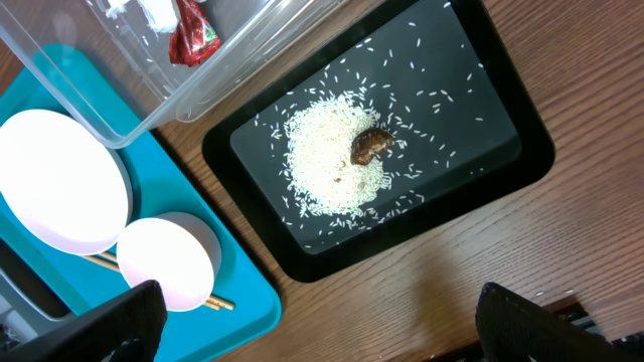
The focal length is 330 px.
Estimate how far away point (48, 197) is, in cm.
41.9
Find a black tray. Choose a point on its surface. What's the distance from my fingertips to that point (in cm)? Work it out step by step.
Where the fingertips would meet: at (318, 299), depth ≈ 9.5 cm
Black tray: at (501, 145), depth ≈ 29.7 cm
Forward = object depth - fingertip depth = 29.7 - 9.5 = 20.2 cm
Right of the fingertips ≈ 16.7 cm
Down from the fingertips ≈ -6.6 cm
Straight-line distance = √(forward² + right² + down²) = √(20.2² + 16.7² + (-6.6)²) = 27.0 cm
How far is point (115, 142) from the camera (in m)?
0.261
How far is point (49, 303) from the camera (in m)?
0.467
